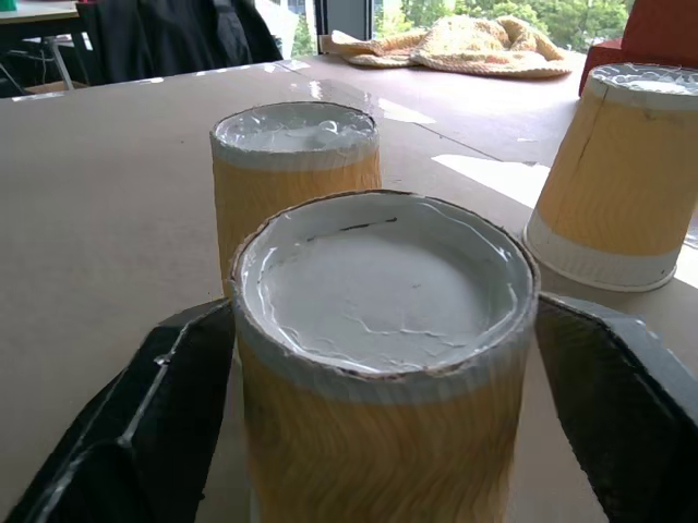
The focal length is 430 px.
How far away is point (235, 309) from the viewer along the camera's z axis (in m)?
0.07

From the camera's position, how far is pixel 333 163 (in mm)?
121

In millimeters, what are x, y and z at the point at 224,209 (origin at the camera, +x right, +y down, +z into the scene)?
(-39, -18, 138)

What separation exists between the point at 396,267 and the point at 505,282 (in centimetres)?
2.0

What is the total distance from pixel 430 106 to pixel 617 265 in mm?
282

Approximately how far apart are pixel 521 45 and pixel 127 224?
1.785 feet

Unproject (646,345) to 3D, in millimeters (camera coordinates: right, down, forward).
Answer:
(47, 13, 66)

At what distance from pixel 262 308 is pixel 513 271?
0.04m

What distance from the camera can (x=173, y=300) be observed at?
0.20 metres

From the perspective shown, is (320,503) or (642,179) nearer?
(320,503)

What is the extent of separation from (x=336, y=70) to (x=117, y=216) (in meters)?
0.41

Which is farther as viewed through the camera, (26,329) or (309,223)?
(26,329)

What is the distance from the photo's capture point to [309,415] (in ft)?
0.21

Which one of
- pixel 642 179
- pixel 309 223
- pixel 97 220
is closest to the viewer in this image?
pixel 309 223

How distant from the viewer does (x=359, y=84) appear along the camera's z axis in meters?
0.50

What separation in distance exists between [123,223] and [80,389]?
0.410 ft

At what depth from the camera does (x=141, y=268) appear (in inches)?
8.59

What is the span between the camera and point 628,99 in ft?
0.53

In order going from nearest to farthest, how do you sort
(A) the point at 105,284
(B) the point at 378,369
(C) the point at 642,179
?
(B) the point at 378,369 < (C) the point at 642,179 < (A) the point at 105,284

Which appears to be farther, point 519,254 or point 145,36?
point 145,36

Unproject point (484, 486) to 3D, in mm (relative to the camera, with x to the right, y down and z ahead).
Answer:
(24, 38, 72)

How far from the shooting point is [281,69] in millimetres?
589

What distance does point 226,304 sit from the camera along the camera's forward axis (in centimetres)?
9.4
